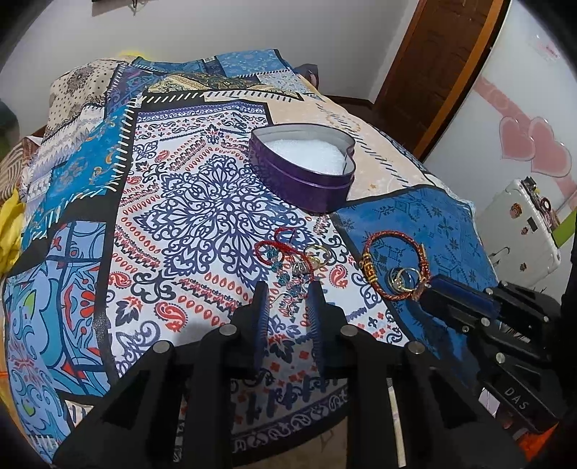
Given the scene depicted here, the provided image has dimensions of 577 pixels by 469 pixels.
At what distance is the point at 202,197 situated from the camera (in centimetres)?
16.4

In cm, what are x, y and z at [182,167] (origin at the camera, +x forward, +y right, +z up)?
(17.8, -9.6, 5.9)

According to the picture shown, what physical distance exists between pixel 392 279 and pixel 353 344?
3.71 inches

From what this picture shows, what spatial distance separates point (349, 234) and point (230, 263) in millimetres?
92

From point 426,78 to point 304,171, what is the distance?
1914mm

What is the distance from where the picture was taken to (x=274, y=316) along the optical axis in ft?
0.393

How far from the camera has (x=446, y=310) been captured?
0.103 meters

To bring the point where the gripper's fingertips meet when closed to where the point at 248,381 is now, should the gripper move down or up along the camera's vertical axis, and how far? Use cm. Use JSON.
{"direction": "down", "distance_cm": 3.5}

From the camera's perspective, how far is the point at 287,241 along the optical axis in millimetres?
156

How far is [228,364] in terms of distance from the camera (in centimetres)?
6.3

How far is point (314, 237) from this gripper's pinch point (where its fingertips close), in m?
0.048

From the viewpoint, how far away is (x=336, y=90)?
5.388ft

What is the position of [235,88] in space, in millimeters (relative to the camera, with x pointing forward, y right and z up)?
(257, -75, 201)

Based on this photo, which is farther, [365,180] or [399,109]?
[399,109]

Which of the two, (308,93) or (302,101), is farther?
(308,93)

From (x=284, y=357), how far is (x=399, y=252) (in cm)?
12.0

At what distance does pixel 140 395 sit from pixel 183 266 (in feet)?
0.277

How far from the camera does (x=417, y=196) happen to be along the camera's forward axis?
20.0 centimetres

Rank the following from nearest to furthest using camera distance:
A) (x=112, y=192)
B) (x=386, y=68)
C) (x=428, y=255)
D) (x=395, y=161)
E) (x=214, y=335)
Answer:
(x=214, y=335), (x=112, y=192), (x=428, y=255), (x=395, y=161), (x=386, y=68)

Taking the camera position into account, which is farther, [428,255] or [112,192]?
[428,255]

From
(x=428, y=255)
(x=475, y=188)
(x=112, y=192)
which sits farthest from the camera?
(x=475, y=188)

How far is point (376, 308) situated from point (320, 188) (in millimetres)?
91

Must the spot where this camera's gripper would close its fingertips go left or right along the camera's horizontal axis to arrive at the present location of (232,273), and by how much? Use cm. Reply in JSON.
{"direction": "left", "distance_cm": 3.3}

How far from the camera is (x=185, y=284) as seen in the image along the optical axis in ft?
0.355

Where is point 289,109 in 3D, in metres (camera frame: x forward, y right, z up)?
(0.279, 0.001, 0.174)

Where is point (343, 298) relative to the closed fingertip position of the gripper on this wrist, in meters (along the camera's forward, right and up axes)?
(0.002, 0.034, -0.007)

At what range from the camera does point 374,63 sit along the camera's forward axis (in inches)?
57.39
